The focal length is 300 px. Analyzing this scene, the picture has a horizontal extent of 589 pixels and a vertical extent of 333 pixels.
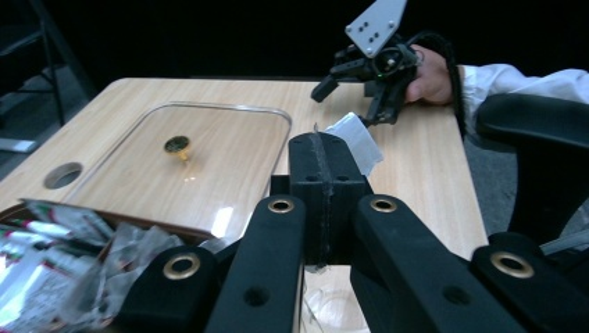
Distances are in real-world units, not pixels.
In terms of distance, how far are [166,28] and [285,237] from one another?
44.11 inches

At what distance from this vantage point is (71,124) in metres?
0.496

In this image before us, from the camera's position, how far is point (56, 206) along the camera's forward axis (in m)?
0.280

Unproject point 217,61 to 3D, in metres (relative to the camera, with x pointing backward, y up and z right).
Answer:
(-1.017, 0.356, -0.261)

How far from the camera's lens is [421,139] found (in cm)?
39.9

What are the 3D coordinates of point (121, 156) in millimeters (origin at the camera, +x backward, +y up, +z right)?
(-426, 15, -246)

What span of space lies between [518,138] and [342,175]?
0.359m

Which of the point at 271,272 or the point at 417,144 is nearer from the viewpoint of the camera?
the point at 271,272

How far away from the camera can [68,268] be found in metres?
0.249

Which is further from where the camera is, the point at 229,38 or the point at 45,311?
the point at 229,38

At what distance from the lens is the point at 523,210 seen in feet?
1.448

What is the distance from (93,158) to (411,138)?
0.446 metres

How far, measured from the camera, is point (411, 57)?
0.329 metres

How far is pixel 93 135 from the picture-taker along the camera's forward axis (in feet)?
1.538

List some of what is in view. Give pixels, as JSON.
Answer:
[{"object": "small silvery sachet", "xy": [357, 140]}]

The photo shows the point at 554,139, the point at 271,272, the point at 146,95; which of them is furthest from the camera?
the point at 146,95

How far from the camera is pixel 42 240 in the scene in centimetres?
25.1

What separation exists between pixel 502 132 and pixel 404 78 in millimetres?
133
